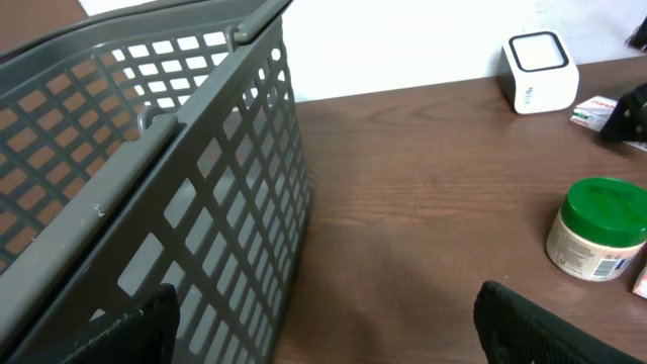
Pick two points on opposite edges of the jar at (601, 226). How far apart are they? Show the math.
Physical size ≈ 9.9 cm
Opposite edges: (581, 278), (620, 180)
Apparent size = √((620 - 581)² + (278 - 180)²) = 105 px
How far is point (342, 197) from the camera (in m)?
0.470
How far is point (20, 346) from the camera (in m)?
0.083
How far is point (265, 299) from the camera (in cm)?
28.8
